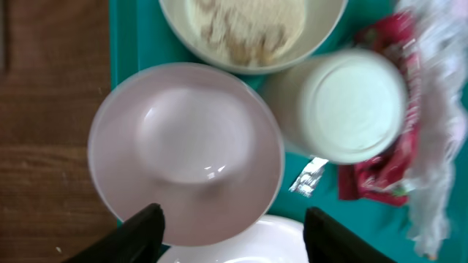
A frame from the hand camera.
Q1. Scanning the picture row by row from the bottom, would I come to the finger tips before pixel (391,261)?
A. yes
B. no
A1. B

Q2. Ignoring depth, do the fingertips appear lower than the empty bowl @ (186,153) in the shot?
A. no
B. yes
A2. B

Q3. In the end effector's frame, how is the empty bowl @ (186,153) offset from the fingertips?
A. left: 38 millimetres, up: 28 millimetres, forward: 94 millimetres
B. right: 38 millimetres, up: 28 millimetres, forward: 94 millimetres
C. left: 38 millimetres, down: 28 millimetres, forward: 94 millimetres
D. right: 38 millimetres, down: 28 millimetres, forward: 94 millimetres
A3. C

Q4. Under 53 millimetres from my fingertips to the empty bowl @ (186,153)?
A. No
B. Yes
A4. A

